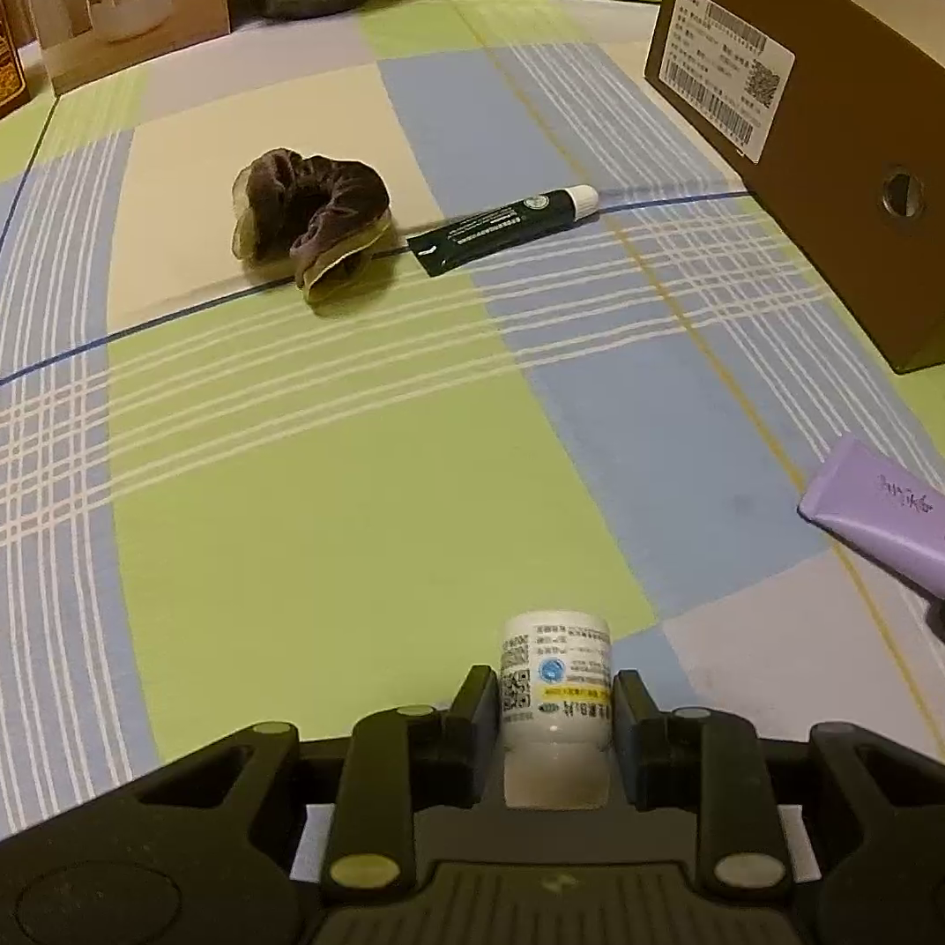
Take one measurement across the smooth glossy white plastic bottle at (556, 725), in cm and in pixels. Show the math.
Real size ~ 4.5 cm
Endpoints: (554, 611), (559, 810)
Size in pixels = sqrt((559 - 554)**2 + (810 - 611)**2) = 199 px
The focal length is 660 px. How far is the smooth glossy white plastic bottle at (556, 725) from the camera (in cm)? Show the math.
Depth = focal length * real size / size in pixels = 660 * 4.5 / 199 = 14.9 cm
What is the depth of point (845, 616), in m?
0.196
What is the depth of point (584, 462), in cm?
20.9
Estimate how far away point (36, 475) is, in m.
0.178
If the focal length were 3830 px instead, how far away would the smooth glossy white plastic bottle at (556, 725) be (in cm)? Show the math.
Depth = focal length * real size / size in pixels = 3830 * 4.5 / 199 = 86.6 cm
